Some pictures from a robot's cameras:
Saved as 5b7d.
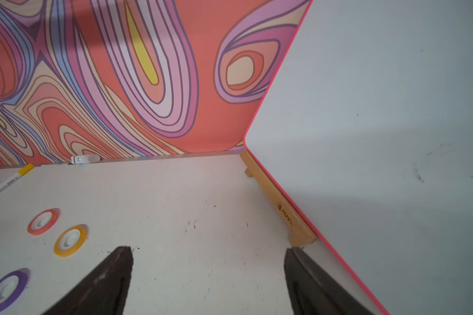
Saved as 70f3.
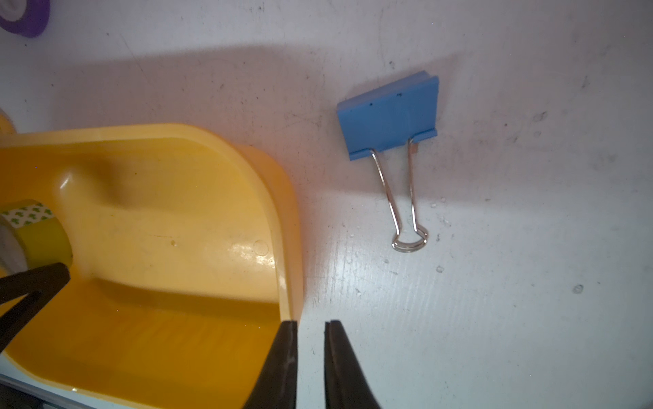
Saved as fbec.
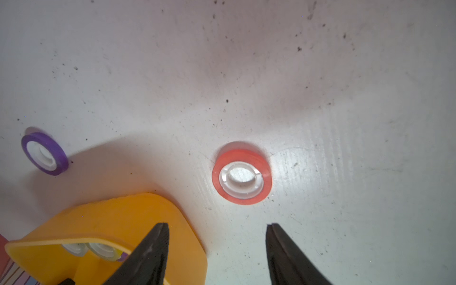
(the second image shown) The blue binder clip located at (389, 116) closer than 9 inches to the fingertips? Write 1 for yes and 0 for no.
1

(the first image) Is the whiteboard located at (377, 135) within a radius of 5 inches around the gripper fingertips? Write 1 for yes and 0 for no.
0

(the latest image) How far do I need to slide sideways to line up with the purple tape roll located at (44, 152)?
Should be 8.8 inches left.

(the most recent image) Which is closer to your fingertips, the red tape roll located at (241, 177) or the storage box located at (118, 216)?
It's the red tape roll.

